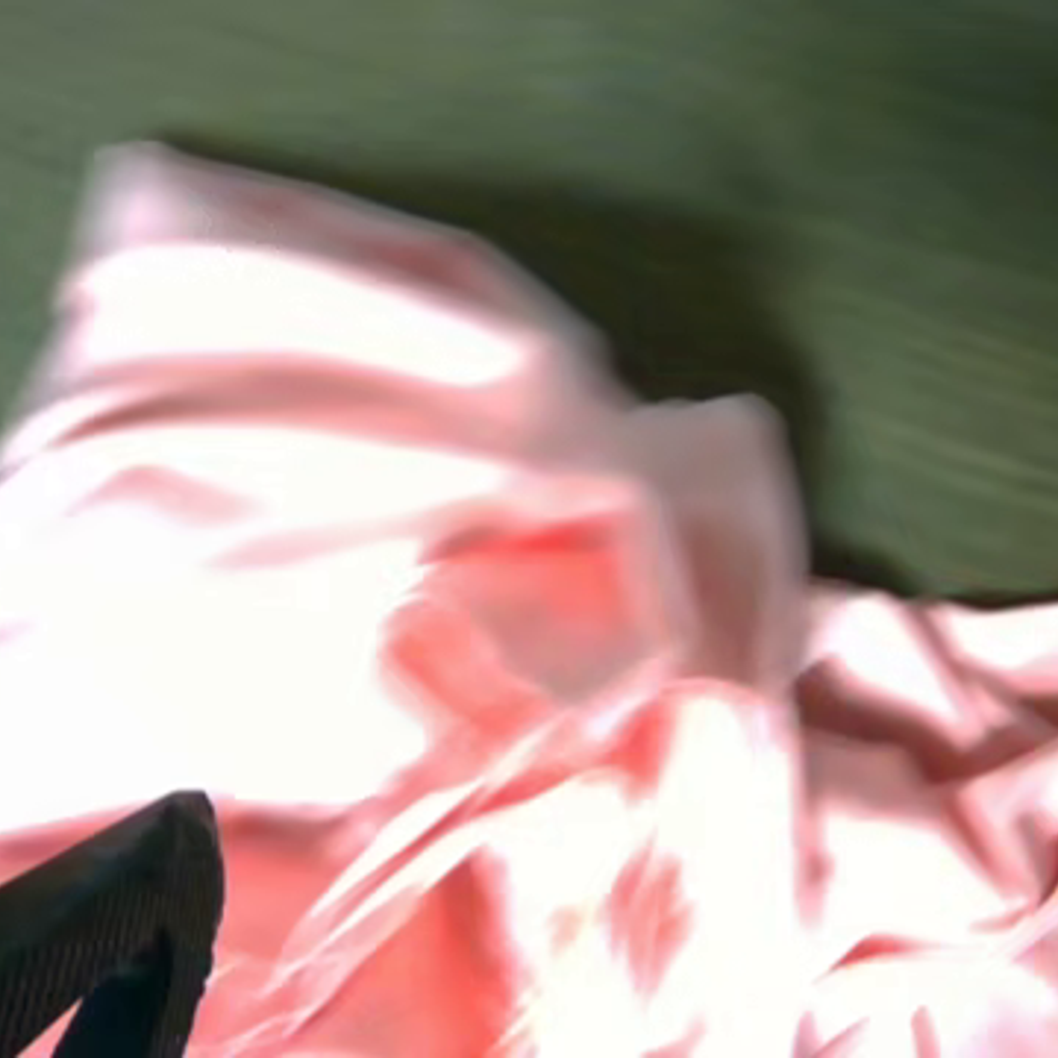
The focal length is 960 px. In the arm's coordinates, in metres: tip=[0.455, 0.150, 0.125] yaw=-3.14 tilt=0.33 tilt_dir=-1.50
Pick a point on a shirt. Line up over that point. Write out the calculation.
Shirt: at (598, 648)
Spot straight below the gripper: (661, 680)
Gap right in the image ≈ -0.011 m
Gap up in the image ≈ 0.006 m
Image right, in the arm's axes = (cos(yaw), sin(yaw)) = (cos(-3.14), sin(-3.14)) = (-1.000, -0.002)
Image up, in the arm's axes = (-sin(yaw), cos(yaw)) = (0.002, -1.000)
Move = gap right × image right + gap up × image up = -0.011 × (-1.000, -0.002) + 0.006 × (0.002, -1.000) = (0.011, -0.006) m
New position = tip + move = (0.455, 0.150) + (0.011, -0.006) = (0.466, 0.144) m
Length of the move = √(0.011² + (-0.006)²) = 0.013 m
Lined up before the move (within 0.02 m)? 0.013 < 0.02, so yes
